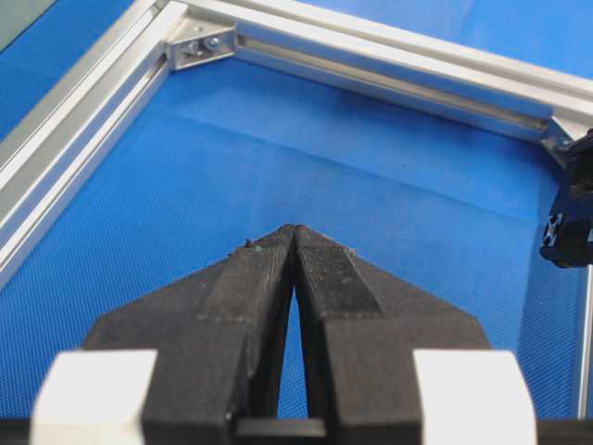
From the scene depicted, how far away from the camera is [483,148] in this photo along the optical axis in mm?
311

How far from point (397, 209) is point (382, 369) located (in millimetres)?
221

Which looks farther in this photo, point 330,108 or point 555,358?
point 330,108

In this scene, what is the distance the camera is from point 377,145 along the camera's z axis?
1.014 feet

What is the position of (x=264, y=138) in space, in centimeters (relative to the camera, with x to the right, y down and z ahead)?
(-1.1, -4.2, 30.8)

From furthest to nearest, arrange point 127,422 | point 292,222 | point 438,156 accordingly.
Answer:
point 438,156
point 292,222
point 127,422

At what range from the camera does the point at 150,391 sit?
2.51 inches

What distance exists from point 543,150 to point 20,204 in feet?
0.844

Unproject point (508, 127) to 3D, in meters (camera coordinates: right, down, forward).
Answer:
(0.117, -0.048, 0.310)

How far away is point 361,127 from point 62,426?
10.75 inches

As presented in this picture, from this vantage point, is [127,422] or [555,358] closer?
[127,422]

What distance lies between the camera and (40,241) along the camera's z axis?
261 mm

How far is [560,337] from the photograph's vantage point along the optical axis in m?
0.245

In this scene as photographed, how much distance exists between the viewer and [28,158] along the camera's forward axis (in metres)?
0.255

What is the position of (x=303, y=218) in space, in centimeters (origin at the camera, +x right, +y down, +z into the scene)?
(0.8, 0.0, 27.6)

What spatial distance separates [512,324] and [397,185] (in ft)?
0.279

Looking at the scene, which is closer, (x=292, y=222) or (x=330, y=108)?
(x=292, y=222)

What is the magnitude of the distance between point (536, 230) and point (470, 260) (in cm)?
4.0

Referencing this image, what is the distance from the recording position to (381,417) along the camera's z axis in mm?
60

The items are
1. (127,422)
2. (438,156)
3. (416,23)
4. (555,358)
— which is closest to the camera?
(127,422)

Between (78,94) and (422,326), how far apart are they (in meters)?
0.251

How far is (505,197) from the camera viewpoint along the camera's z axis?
291mm

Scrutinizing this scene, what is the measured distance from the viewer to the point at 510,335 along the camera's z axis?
0.801 feet
